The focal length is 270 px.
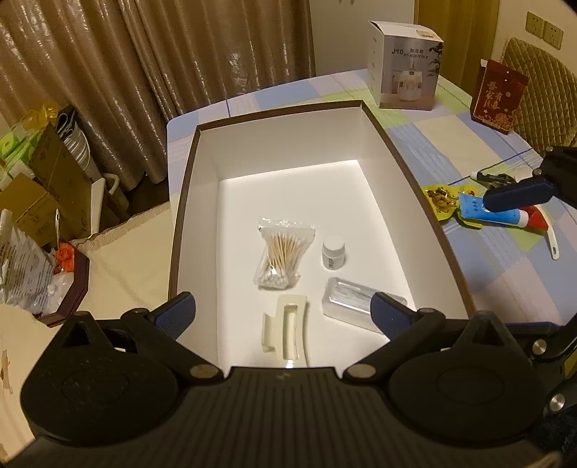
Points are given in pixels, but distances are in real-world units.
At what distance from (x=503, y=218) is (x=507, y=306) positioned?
0.140 meters

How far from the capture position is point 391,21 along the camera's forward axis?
2.122 ft

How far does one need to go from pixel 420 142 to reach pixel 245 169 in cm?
34.1

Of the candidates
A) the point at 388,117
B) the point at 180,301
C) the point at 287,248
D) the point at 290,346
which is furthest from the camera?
the point at 388,117

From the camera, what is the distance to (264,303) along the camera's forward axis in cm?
31.6

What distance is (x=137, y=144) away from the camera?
4.394 feet

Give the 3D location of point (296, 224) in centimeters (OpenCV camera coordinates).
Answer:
(1.7, -1.2, 36.8)

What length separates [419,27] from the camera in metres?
0.396

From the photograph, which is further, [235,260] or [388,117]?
[388,117]

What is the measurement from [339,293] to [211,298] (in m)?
0.150

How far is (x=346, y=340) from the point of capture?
28.0 centimetres

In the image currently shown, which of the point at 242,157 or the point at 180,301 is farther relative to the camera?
the point at 242,157

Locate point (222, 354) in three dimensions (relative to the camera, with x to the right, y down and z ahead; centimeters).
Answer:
(-7.2, 14.2, 28.4)

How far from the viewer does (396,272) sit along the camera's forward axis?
31.6cm

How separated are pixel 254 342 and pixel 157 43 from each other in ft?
4.627

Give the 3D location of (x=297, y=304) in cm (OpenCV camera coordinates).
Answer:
(1.5, 7.8, 28.6)

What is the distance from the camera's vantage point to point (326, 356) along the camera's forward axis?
27.2cm

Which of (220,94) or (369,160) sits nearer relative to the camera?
(369,160)

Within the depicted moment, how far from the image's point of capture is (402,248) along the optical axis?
307mm

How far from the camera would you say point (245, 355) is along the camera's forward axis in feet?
0.925

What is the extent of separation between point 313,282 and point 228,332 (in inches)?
4.73

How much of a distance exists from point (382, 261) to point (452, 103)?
523 millimetres

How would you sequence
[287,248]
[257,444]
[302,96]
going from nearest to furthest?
[257,444], [287,248], [302,96]
